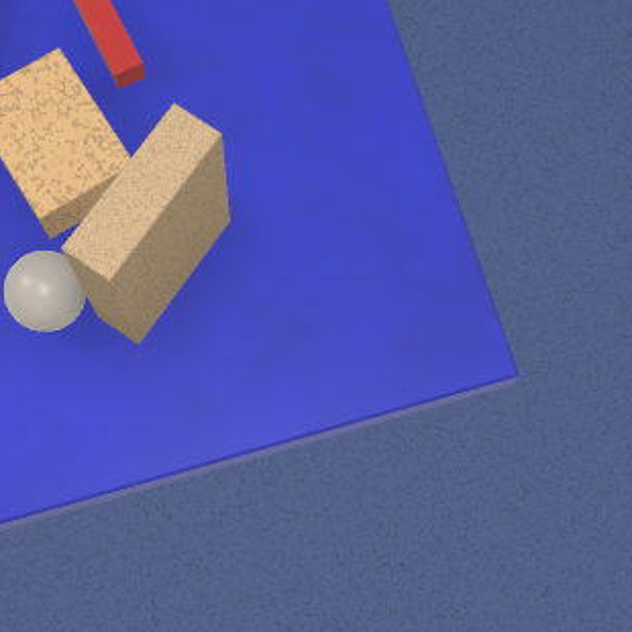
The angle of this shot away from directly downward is 15°.
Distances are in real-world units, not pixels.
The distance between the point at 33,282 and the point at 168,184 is 12 centimetres.
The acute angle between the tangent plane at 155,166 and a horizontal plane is 0°.
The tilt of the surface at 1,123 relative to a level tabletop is 0°.
